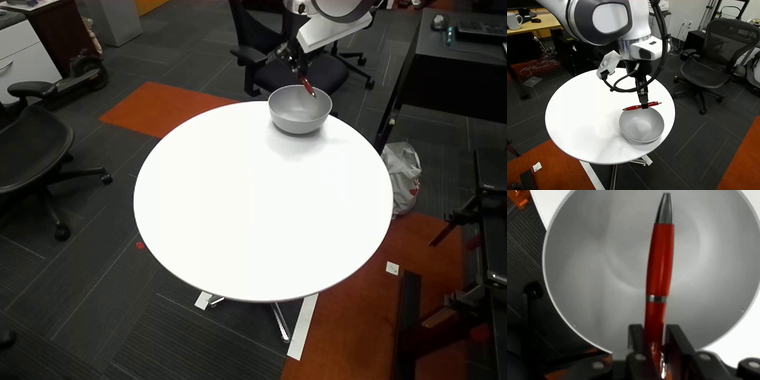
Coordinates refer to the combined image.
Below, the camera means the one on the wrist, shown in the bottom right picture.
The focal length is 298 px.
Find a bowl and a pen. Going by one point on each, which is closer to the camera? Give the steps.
Bowl: at (589, 266), depth ≈ 29.6 cm
Pen: at (660, 262), depth ≈ 15.5 cm
Comparison: 15.5 < 29.6
Closer: pen
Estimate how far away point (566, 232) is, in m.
0.247
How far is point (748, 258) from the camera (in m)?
0.234
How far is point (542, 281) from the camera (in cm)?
123.2
